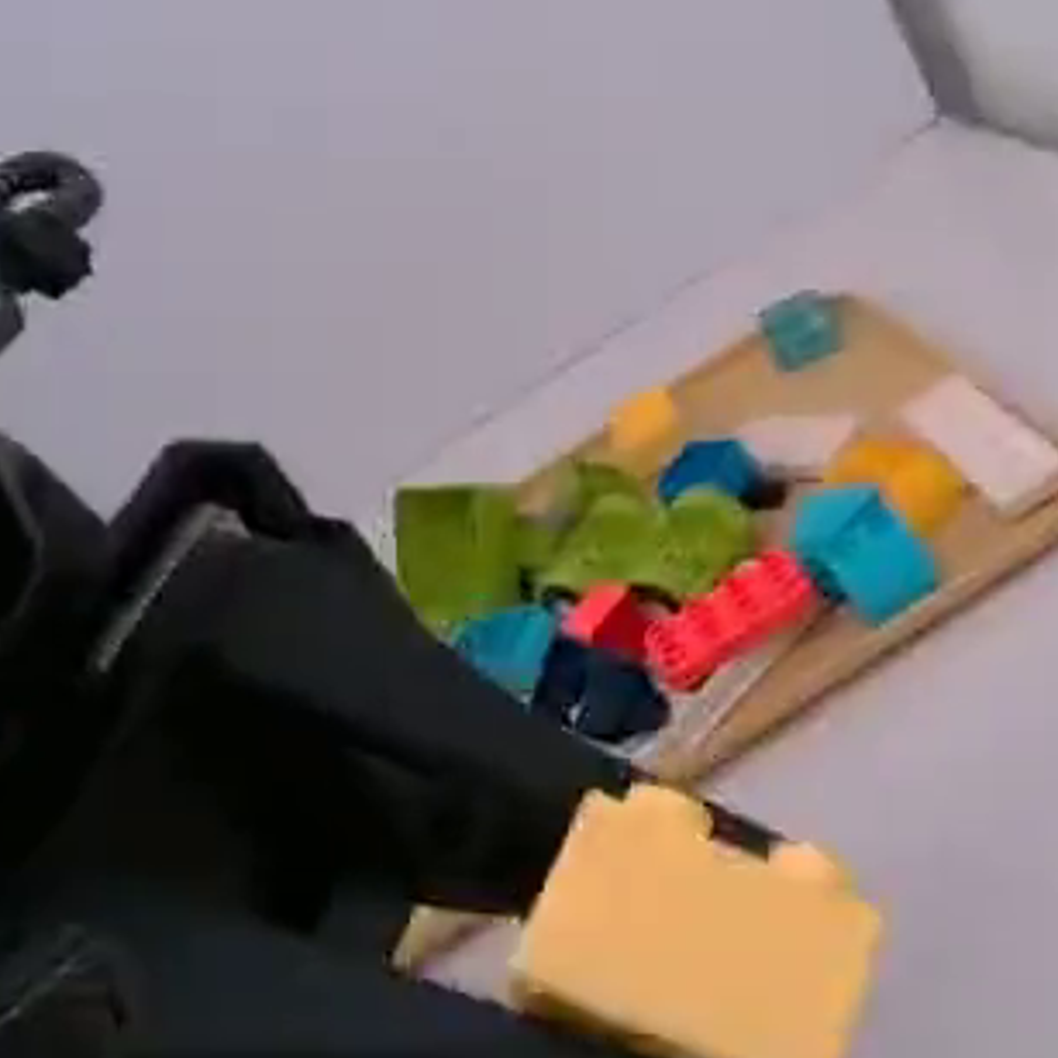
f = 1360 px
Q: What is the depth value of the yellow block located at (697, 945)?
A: 0.129m
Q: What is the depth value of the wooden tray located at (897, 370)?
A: 0.635m
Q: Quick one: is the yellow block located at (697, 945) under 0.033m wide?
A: yes
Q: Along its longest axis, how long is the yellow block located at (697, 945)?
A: 0.033m
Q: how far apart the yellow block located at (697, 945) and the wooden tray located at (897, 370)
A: 0.523m
